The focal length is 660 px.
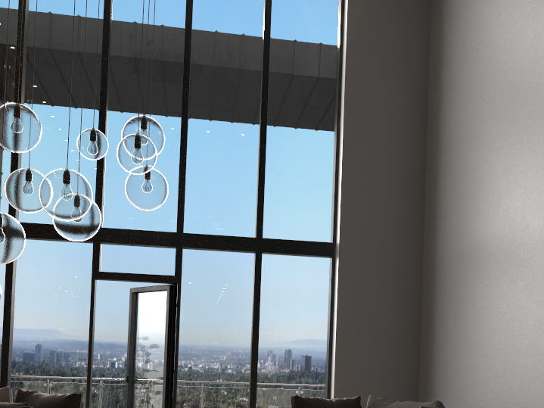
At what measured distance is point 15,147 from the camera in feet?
11.3

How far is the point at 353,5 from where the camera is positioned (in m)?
7.85

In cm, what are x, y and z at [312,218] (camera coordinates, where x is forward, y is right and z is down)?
(755, 46, 16)

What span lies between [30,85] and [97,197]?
1384 millimetres

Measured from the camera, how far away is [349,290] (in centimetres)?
715

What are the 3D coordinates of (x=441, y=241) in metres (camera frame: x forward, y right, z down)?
(6.83, 1.75, 0.38)

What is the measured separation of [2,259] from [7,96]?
4.83 metres

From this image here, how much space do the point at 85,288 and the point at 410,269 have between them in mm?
3527

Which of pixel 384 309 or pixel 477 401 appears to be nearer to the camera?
pixel 477 401

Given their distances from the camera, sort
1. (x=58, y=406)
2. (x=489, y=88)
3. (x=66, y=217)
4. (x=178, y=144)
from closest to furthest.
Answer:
1. (x=66, y=217)
2. (x=58, y=406)
3. (x=489, y=88)
4. (x=178, y=144)

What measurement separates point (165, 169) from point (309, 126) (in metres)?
1.69

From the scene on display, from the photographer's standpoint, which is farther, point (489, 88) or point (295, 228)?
point (295, 228)

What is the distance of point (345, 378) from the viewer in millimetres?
6934

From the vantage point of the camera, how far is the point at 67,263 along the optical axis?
7.12m

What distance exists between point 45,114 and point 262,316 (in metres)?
3.13

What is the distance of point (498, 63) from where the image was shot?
5.98 metres

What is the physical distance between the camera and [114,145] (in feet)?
24.5

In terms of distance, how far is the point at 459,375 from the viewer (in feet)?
19.6

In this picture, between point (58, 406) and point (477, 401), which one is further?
point (477, 401)

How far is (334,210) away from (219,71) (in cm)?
198

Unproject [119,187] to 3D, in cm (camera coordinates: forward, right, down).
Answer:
(736, -163, -16)

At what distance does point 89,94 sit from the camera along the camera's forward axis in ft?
24.7

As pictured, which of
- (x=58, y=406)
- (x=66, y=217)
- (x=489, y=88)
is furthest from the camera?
(x=489, y=88)
